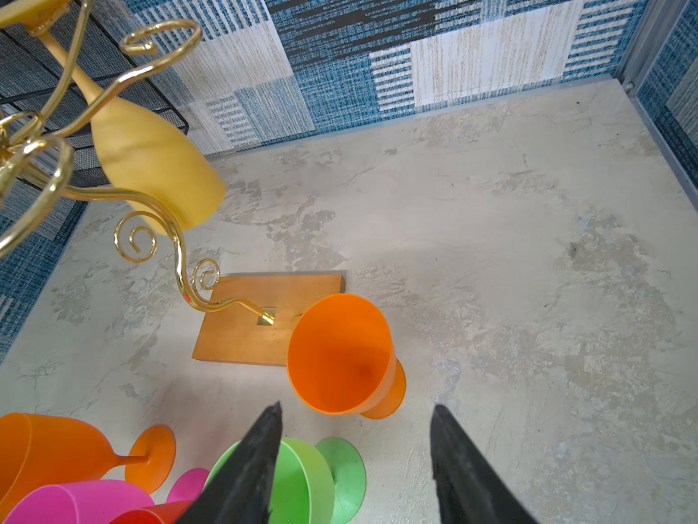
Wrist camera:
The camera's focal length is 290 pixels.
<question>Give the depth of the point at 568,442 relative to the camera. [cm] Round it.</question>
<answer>approx. 29 centimeters</answer>
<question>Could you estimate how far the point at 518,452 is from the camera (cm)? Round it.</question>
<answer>approx. 30 centimeters</answer>
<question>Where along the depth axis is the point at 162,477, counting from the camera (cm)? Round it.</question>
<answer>approx. 38 centimeters</answer>
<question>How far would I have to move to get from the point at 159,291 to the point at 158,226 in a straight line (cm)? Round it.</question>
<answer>approx. 32 centimeters</answer>
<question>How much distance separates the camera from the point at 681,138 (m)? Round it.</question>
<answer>approx. 0.42 meters</answer>
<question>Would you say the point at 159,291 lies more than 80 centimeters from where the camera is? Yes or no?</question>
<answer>no</answer>
